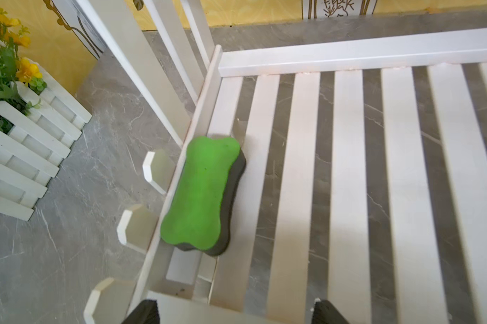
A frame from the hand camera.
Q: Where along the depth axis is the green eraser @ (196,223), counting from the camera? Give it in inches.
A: Roughly 5 inches.
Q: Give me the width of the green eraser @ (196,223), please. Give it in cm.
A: It's about 4 centimetres across.
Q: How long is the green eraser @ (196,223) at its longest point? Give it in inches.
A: Around 3 inches, longest side.
